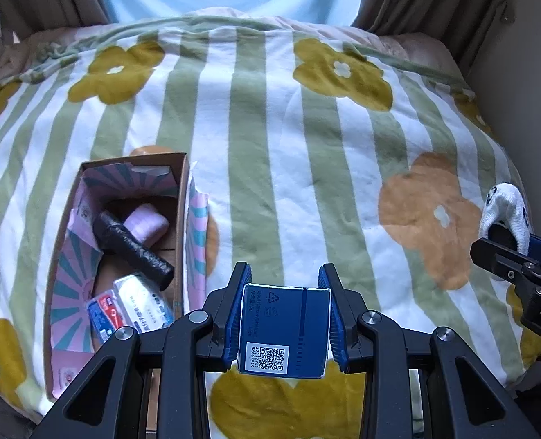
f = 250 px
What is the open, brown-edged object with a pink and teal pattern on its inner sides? It is an open cardboard box.
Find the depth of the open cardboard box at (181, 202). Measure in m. about 0.296 meters
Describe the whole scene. A black gripper reaches over a bed-like surface covered in fabric with green and white stripes and large yellow and orange-brown flowers. An open box on the left holds a few small items, including a black cylindrical one and a purple one. A white fuzzy item sits at the right edge beside another black mechanical part, and dark curtains hang at the top.
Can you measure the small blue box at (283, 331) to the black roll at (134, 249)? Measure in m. about 0.293 meters
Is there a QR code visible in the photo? Yes, there is a QR code visible in the photo.
